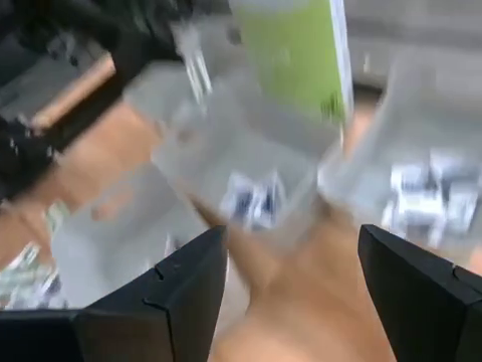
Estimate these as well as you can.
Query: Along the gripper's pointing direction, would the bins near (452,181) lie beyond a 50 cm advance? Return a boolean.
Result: False
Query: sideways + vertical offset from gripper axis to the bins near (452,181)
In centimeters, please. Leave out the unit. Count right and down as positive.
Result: 17.2, 5.7
